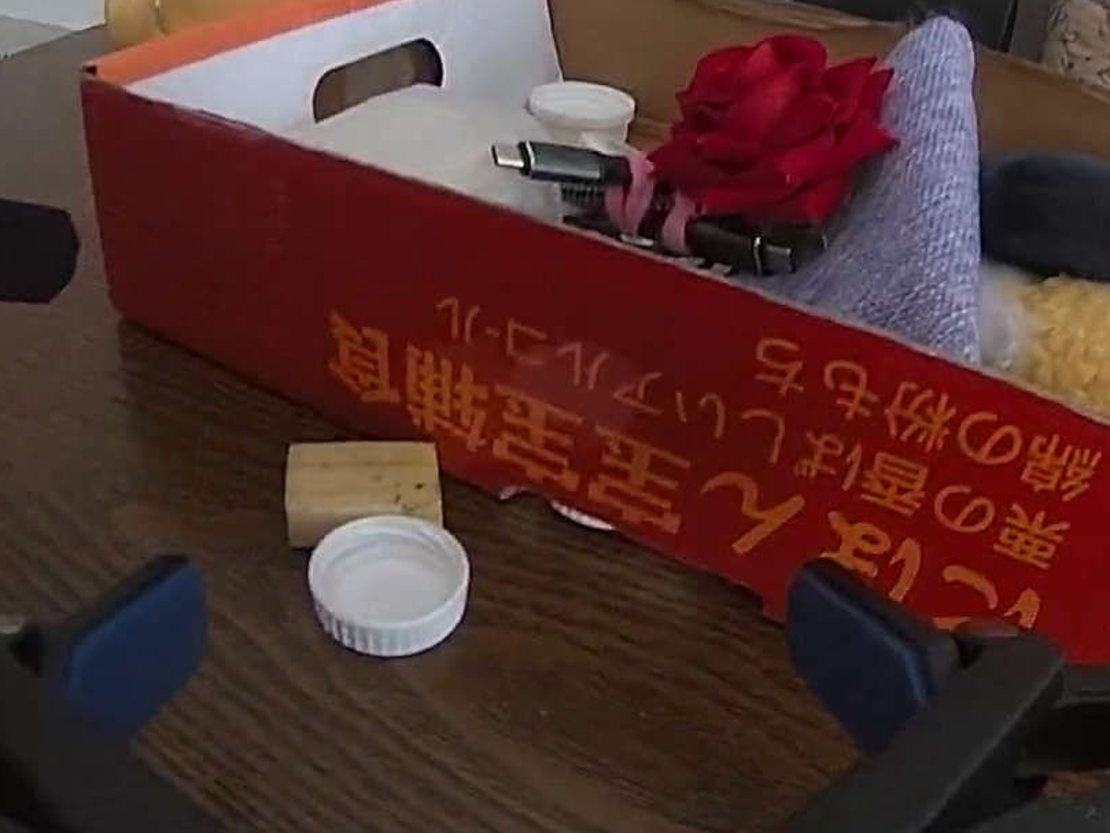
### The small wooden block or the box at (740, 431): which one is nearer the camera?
Between the box at (740, 431) and the small wooden block, the nearer to the camera turns out to be the box.

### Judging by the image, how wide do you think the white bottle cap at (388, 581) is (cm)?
The width of the white bottle cap at (388, 581) is 3.0 centimetres.

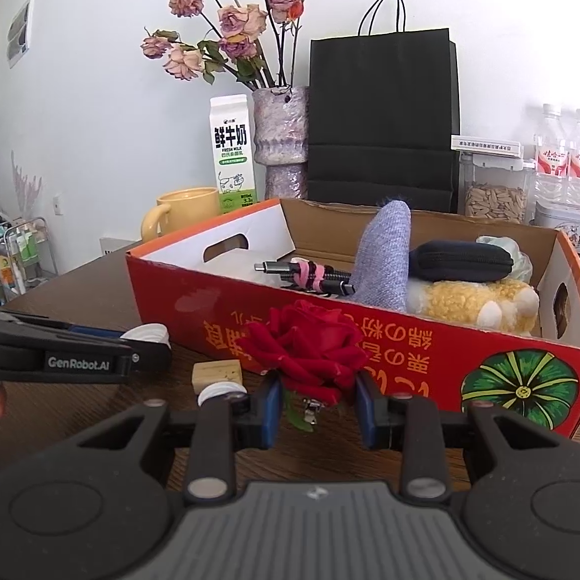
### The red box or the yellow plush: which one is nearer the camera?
Between the yellow plush and the red box, the nearer to the camera turns out to be the red box.

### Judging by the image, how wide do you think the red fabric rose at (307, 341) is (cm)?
The width of the red fabric rose at (307, 341) is 4.7 centimetres.

